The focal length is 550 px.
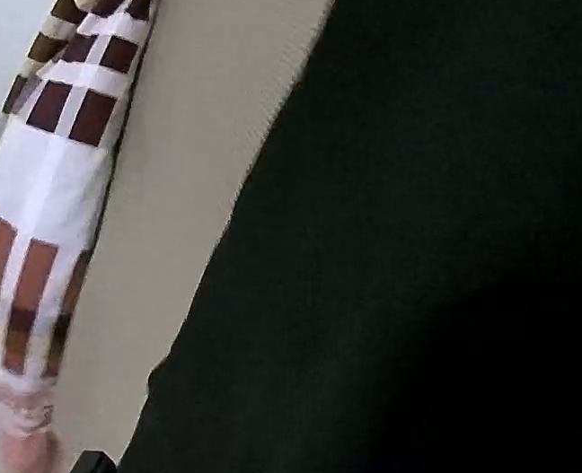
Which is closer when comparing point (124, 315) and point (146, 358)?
point (146, 358)

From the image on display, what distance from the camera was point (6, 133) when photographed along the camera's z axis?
577 mm

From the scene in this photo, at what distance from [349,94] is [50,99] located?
17.65 inches

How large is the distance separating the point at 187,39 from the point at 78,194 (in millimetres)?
210

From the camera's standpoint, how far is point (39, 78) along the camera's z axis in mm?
573

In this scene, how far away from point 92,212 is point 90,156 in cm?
5.7

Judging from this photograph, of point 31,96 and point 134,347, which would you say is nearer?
point 134,347

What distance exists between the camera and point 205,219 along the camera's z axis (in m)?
0.275

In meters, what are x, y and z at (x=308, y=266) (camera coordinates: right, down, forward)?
(0.005, 0.009, 0.170)

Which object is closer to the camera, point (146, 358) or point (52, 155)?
point (146, 358)

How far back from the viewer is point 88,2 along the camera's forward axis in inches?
20.59

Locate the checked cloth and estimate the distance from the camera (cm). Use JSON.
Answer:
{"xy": [61, 158], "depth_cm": 50.6}

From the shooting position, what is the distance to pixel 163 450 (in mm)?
241

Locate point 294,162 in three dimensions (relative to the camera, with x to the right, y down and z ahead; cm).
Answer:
(0.1, -2.5, 18.7)

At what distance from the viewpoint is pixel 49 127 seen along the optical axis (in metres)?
0.513

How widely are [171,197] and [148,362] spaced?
0.103 metres

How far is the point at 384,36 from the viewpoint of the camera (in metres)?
0.159

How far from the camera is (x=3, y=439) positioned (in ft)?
2.029
